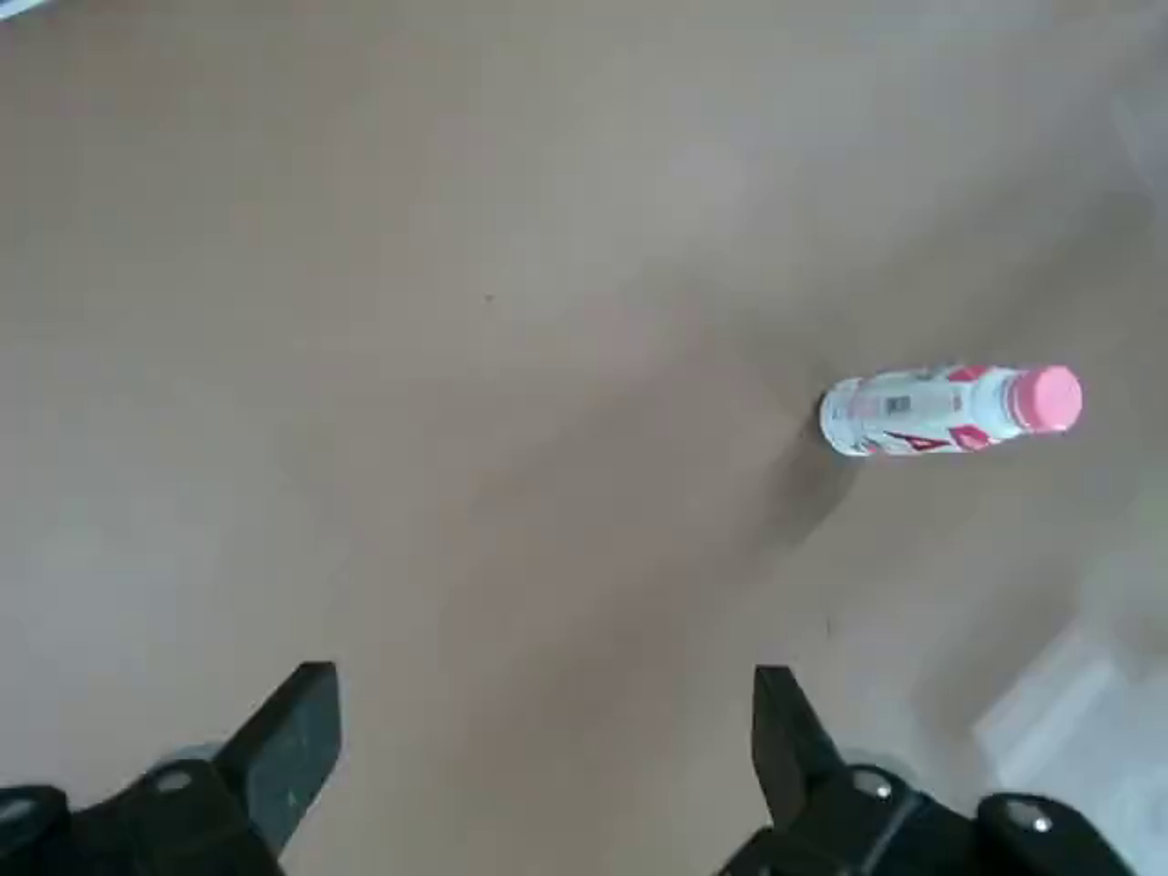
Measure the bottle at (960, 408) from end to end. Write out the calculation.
Actual size ~ 19.8 cm
Edges: (818, 416), (1082, 402)
Size in pixels = sqrt((1082 - 818)**2 + (416 - 402)**2) = 264 px
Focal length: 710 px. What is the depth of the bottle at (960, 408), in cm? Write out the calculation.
Depth = focal length * actual size / size in pixels = 710 * 19.8 / 264 = 53.2 cm
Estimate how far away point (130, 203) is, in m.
0.458
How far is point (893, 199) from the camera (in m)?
0.641
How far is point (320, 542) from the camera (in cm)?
49.1
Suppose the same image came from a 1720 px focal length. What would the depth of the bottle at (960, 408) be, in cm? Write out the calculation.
Depth = focal length * actual size / size in pixels = 1720 * 19.8 / 264 = 129.0 cm
